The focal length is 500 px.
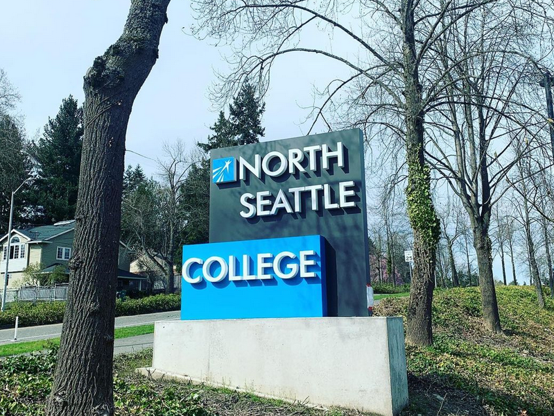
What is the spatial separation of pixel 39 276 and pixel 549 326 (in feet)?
111

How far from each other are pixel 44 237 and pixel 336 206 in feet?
135

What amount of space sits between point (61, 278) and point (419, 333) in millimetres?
32518

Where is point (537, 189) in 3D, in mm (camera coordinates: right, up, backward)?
(7977, 552, -15339)

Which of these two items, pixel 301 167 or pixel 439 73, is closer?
pixel 301 167

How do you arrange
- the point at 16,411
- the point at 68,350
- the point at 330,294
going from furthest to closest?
the point at 330,294 > the point at 16,411 > the point at 68,350

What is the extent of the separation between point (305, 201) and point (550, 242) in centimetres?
2629

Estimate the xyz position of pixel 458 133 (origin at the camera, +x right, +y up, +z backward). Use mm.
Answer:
(6289, 2567, -17305)

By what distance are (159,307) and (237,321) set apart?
23.1 meters

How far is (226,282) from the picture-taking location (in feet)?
26.5

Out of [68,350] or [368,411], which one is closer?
[68,350]

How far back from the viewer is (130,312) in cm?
2699

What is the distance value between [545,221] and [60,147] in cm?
4560

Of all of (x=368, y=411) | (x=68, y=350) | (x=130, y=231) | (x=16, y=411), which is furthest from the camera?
(x=130, y=231)

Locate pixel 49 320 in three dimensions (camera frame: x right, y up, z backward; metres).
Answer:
(-10.42, -5.15, -22.89)

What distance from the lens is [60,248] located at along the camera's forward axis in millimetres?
44193

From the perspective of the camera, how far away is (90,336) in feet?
14.5

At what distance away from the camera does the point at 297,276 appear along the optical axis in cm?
758

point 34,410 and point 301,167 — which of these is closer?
point 34,410

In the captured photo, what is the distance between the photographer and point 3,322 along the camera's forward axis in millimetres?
21578

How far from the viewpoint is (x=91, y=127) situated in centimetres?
490

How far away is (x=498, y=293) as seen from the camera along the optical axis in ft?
97.0

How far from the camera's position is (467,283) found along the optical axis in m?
63.5
